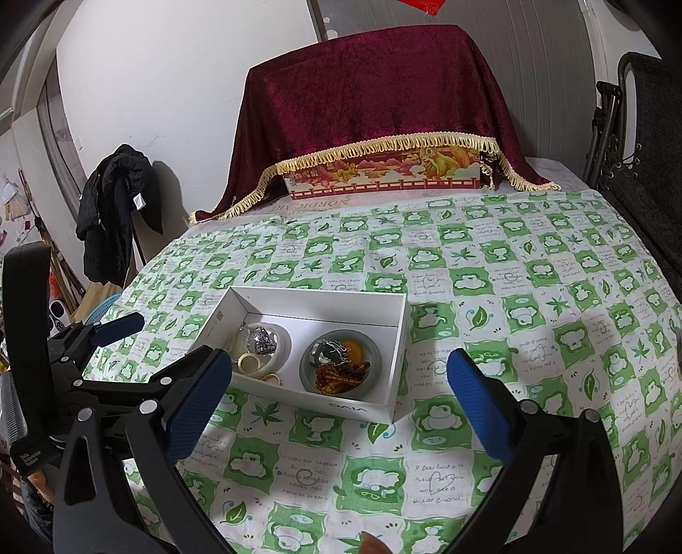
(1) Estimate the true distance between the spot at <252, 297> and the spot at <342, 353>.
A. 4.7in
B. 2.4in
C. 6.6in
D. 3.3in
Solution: A. 4.7in
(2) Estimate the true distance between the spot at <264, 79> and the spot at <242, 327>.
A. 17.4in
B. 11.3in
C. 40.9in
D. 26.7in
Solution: A. 17.4in
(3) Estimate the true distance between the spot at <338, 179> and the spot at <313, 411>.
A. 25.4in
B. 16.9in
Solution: B. 16.9in
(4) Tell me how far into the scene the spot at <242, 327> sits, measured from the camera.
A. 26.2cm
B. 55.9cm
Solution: A. 26.2cm
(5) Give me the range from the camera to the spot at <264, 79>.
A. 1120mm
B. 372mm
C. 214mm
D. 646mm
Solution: B. 372mm
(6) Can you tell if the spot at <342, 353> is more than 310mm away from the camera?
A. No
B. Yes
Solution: A. No
